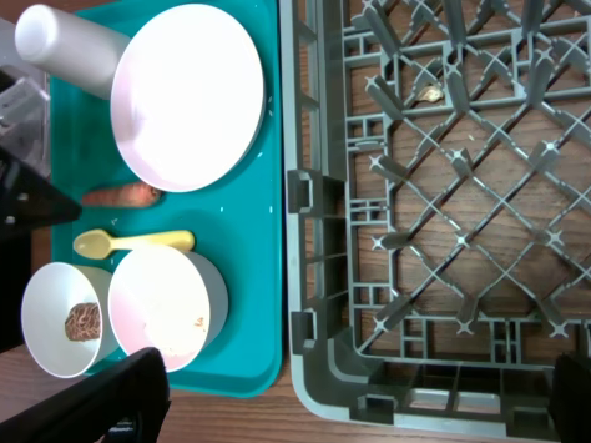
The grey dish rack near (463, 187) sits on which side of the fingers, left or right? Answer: right
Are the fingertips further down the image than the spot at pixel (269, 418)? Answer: no
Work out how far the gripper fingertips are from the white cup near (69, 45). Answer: 445 mm
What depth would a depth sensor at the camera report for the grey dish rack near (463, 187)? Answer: 330 mm
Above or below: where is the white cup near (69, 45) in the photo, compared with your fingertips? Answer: above
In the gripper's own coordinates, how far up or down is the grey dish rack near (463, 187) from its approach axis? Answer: down: 40 mm
